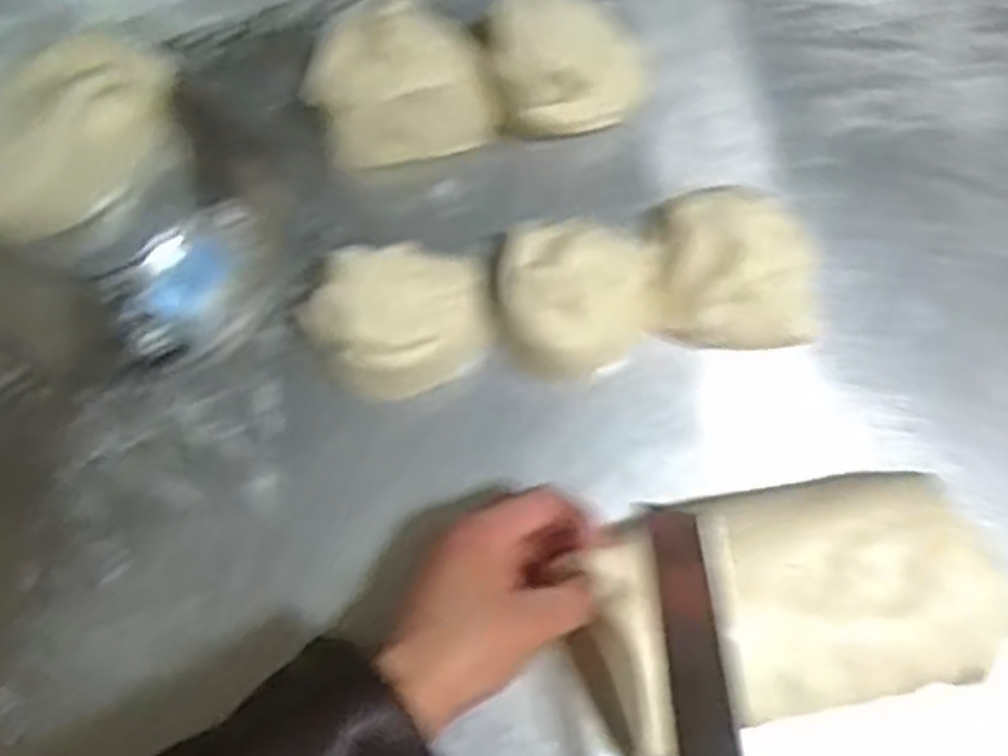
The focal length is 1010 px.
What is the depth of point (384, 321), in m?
0.513
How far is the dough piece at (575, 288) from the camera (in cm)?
56.0
